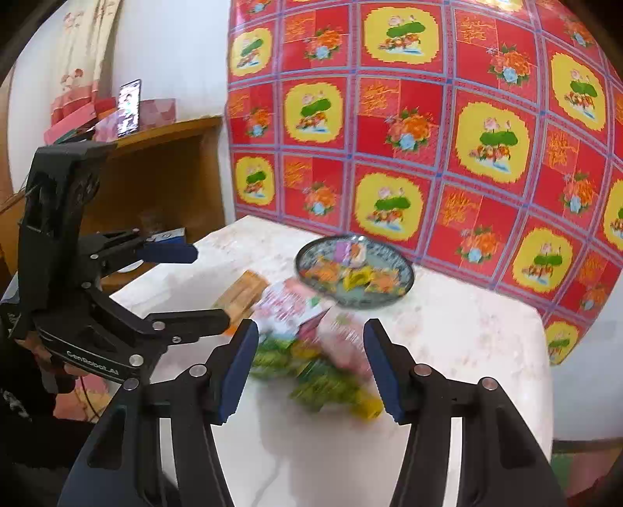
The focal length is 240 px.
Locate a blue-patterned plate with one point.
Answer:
(401, 269)

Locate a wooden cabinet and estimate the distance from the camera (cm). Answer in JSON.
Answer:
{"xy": [164, 179], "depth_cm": 62.1}

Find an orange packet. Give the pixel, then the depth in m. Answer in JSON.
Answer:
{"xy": [243, 293], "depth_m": 0.279}

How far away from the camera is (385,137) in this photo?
0.316 meters

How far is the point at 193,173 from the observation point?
0.527 meters

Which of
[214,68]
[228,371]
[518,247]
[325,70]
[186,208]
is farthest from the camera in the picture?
[186,208]

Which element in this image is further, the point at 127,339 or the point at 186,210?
the point at 186,210

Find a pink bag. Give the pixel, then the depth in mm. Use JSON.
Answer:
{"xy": [343, 343], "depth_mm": 185}

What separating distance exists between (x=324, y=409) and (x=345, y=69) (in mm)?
443

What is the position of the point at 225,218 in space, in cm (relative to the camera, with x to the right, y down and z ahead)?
(-23.4, -11.4, 60.9)

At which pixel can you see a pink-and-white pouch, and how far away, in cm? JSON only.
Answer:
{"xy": [288, 304], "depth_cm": 25.5}

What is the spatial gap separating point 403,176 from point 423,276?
6.29 inches

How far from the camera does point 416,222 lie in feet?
1.175

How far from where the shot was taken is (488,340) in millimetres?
232

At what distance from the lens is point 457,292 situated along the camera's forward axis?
0.316m

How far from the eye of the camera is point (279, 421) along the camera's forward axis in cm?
17.2

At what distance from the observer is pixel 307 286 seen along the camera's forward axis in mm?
285

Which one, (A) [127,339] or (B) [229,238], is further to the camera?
(B) [229,238]

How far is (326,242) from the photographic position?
40.3cm

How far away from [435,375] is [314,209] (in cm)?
41.0

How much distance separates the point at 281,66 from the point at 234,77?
129 mm

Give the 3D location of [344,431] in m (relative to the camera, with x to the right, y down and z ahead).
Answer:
(0.027, 0.143, 0.165)
